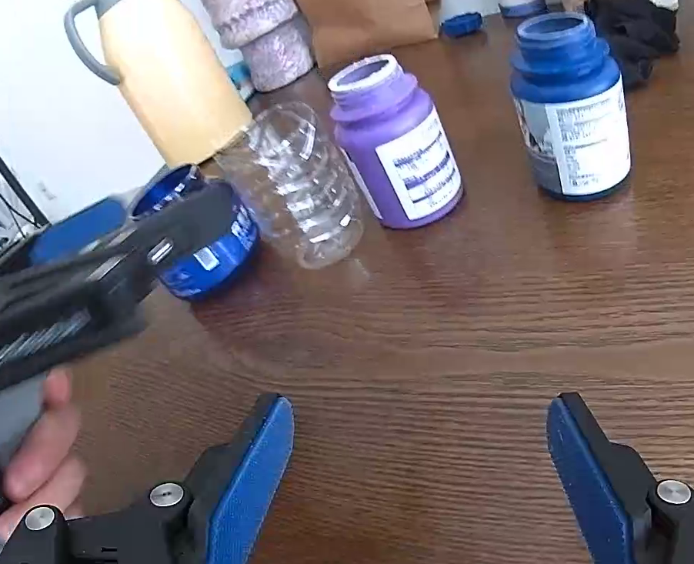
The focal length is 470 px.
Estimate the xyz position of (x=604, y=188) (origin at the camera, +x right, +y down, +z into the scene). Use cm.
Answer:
(14.2, -5.3, 23.3)

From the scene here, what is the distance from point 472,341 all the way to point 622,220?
107 mm

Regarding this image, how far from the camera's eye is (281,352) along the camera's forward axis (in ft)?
0.895

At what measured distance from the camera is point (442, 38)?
56.1 centimetres

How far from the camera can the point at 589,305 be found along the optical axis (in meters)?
0.198

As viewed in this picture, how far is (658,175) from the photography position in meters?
0.231

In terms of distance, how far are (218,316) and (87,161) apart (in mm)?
1198

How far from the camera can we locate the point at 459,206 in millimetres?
292

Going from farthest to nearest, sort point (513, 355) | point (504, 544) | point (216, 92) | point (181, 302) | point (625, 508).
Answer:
point (216, 92) > point (181, 302) > point (513, 355) > point (504, 544) > point (625, 508)

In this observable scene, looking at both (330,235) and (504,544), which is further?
(330,235)

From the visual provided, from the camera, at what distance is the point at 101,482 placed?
0.268 meters

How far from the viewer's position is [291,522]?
0.193m

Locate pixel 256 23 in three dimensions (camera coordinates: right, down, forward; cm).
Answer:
(-14.5, -37.4, 61.7)

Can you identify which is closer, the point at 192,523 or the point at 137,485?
the point at 192,523

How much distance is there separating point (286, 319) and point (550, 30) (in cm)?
22.4

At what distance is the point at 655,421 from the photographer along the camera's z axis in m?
0.148

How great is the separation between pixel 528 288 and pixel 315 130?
0.486 ft

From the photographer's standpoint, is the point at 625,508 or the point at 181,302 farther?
the point at 181,302

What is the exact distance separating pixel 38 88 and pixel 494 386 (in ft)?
4.671

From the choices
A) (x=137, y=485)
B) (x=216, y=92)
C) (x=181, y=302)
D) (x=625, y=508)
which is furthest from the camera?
(x=216, y=92)

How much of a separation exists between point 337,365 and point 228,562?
175mm

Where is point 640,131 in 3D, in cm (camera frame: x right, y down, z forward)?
(19.5, -10.3, 26.5)

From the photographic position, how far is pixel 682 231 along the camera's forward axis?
197 millimetres
